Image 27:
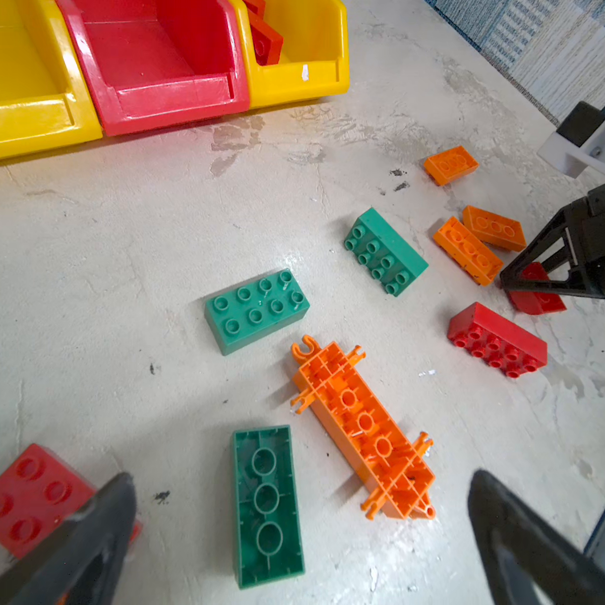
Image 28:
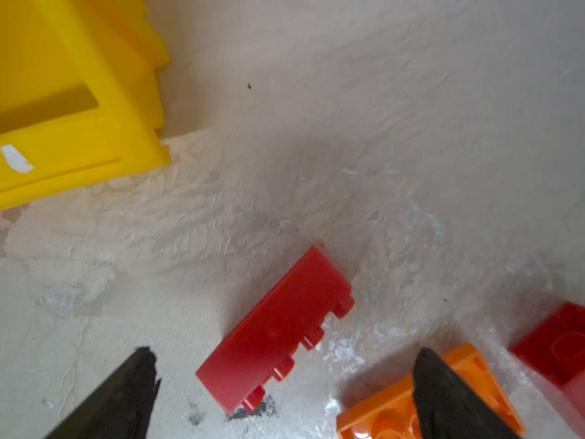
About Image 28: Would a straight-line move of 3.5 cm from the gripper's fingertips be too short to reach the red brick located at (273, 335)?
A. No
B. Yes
A. No

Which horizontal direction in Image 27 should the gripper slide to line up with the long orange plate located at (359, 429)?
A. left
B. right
B. right

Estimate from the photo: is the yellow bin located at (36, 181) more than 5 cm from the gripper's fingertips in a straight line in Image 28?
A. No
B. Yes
B. Yes

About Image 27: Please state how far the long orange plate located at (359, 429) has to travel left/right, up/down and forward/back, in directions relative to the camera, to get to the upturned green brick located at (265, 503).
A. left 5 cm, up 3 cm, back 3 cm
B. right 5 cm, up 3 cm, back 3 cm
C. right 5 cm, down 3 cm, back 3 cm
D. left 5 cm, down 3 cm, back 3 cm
D. left 5 cm, down 3 cm, back 3 cm

